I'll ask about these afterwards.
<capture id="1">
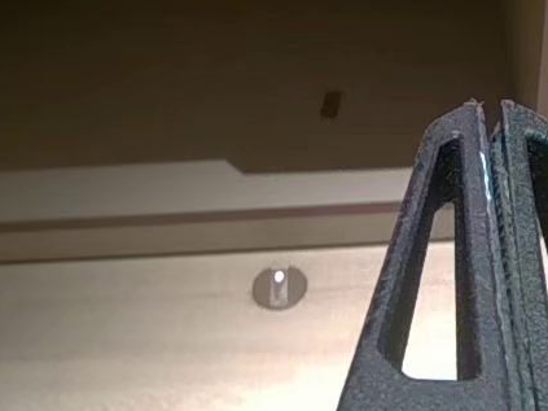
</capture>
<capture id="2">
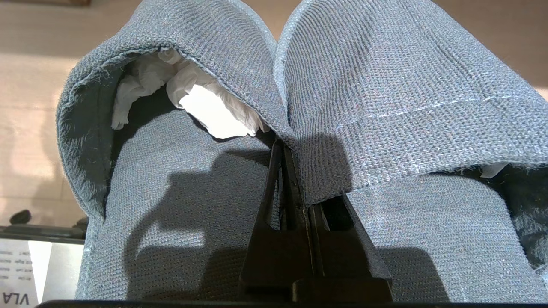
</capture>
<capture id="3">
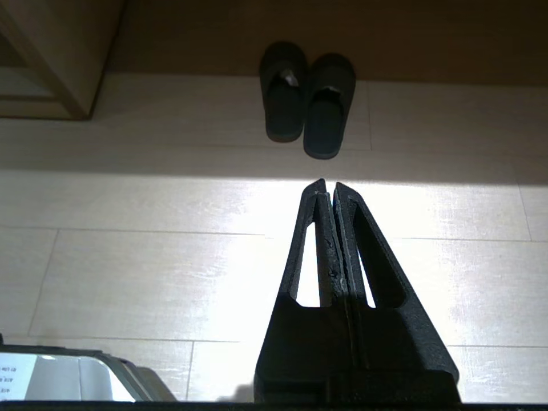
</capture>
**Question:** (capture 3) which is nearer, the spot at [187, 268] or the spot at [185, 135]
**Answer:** spot at [187, 268]

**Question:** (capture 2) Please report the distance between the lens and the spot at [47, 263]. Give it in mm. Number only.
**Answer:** 335

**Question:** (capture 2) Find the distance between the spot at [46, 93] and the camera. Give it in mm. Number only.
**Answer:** 612

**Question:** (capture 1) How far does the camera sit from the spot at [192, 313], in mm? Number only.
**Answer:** 917

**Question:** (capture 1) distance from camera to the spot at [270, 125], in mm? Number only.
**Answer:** 974

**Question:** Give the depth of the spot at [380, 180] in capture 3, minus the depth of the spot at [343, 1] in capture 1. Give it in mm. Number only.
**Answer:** -350

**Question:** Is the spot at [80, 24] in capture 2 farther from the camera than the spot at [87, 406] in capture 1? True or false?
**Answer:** False

